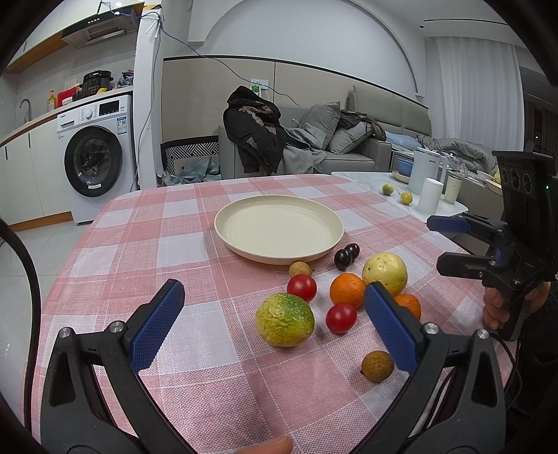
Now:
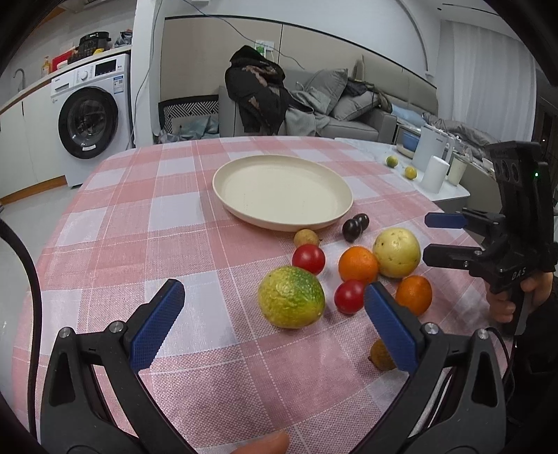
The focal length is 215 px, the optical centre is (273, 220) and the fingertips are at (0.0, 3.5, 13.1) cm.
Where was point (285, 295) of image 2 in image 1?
[277, 317]
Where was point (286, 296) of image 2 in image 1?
[278, 317]
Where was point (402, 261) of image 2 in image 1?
[388, 282]
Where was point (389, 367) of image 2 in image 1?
[381, 379]
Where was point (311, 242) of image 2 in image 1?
[303, 272]
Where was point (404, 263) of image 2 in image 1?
[390, 284]
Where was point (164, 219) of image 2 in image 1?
[171, 257]
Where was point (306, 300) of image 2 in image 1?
[295, 320]
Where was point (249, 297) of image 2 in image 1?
[248, 322]
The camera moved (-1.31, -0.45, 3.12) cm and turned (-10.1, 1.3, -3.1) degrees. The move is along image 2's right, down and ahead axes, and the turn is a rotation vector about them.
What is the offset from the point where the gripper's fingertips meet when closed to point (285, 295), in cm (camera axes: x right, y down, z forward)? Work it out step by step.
Match in image 1: (277, 317)
Lens distortion: too large to triangulate
Estimated depth ~ 15.6 cm
Right of the camera ~ 0.9 cm
Down from the camera ~ 5.7 cm
Offset = (right, down, depth) - fingertips = (0.9, 5.7, 15.6) - (0.0, 3.5, 13.1) = (0.9, 2.2, 2.5) cm
Would the fingertips close on that exact spot? no
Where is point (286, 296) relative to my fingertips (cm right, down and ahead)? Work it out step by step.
Match in image 1: (278, 317)
Lens distortion: too large to triangulate
Estimated depth ~ 15.6 cm
Right of the camera ~ 1.0 cm
Down from the camera ~ 5.8 cm
Offset = (right, down, depth) - fingertips = (1.0, 5.8, 15.6) - (0.0, 3.5, 13.1) = (1.0, 2.3, 2.5) cm
Would the fingertips close on that exact spot? no
